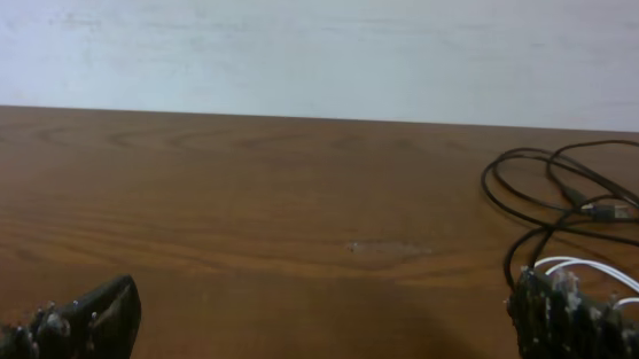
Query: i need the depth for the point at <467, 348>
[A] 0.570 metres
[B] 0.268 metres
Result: B
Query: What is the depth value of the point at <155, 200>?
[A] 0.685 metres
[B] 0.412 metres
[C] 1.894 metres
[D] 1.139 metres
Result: B
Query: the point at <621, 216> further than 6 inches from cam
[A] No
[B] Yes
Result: B
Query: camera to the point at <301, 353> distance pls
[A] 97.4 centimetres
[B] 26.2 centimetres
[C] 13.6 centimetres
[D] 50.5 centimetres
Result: B
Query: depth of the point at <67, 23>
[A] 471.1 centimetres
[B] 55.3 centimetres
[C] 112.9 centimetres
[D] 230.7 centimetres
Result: B
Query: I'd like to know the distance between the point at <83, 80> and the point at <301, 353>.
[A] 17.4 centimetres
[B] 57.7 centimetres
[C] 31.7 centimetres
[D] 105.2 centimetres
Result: B
